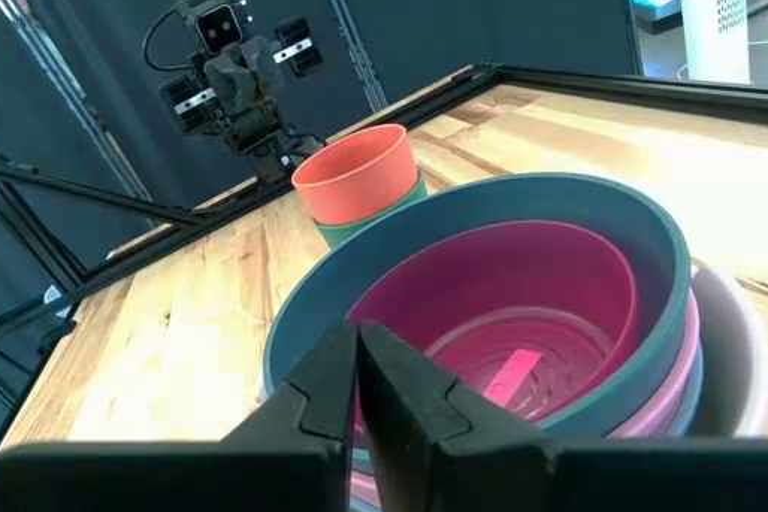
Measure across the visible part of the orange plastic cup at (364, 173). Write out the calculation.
Actual size ≈ 7.3 cm
Opposite edges: (303, 202), (411, 152)
Size in the image = √((411 - 303)² + (202 - 152)²) = 119 px
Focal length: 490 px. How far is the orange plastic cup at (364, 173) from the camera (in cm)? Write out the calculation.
Distance from the camera = focal length · actual size / size in the image = 490 · 7.3 / 119 = 30.1 cm
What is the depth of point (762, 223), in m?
0.286
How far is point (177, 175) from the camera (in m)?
1.416
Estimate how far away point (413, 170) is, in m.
0.300
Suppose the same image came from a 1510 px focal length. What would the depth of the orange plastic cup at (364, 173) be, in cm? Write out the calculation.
Distance from the camera = focal length · actual size / size in the image = 1510 · 7.3 / 119 = 92.6 cm
